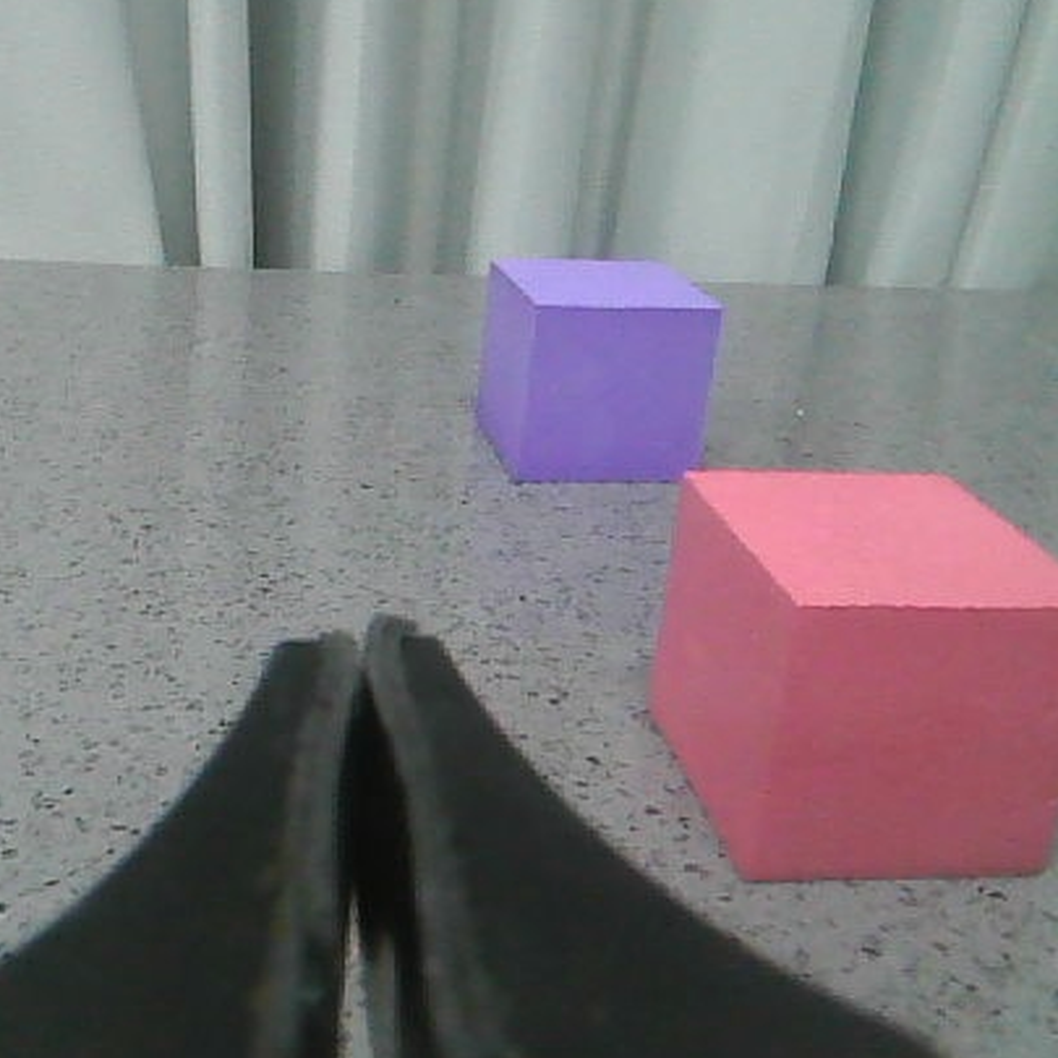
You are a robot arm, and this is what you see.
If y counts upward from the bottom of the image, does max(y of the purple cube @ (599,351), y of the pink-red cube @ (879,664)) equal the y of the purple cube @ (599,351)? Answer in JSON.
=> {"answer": "yes"}
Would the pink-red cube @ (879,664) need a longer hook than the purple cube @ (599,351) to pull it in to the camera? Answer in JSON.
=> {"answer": "no"}
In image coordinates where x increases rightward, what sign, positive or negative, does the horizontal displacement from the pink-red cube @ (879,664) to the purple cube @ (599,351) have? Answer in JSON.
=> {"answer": "negative"}
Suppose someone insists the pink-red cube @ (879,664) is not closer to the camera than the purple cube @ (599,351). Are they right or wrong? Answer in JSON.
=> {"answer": "wrong"}
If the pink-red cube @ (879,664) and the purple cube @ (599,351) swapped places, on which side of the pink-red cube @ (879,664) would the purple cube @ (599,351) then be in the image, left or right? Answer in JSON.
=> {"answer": "right"}
